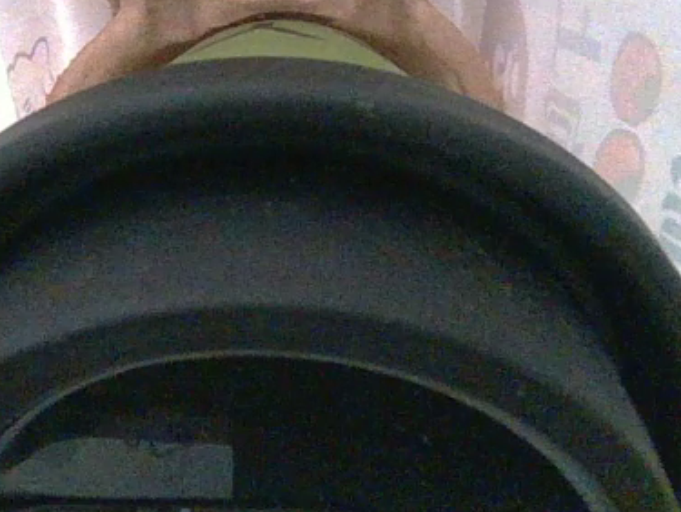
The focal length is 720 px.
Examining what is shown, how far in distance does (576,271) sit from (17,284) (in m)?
0.05

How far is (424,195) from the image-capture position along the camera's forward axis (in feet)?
0.22

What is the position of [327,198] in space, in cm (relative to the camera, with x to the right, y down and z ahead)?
(-0.1, -0.5, 6.2)

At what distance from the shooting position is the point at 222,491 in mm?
61

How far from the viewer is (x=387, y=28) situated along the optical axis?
0.518 ft

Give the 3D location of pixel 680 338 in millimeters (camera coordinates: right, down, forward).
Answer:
(31, 8, 72)

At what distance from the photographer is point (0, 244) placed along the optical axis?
0.07 m

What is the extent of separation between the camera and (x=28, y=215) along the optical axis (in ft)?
0.21

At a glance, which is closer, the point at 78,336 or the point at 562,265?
the point at 78,336

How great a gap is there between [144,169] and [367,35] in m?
0.11

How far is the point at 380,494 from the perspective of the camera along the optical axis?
63 millimetres

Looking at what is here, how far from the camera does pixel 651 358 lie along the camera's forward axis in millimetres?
75

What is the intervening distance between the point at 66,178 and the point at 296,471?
0.108 feet

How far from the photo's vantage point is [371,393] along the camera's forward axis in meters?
0.06

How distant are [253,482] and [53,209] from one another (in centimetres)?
3.0

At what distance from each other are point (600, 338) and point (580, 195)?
0.02m

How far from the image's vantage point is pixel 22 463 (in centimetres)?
5.9

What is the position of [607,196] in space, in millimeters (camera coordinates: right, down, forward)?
(23, -5, 67)
